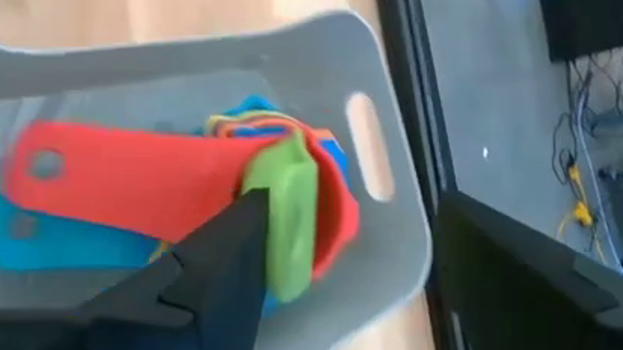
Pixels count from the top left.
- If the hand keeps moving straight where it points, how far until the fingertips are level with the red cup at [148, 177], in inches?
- 2.3 in
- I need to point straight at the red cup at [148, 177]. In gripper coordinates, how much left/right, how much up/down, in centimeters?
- left by 6.6 cm, down by 2.3 cm
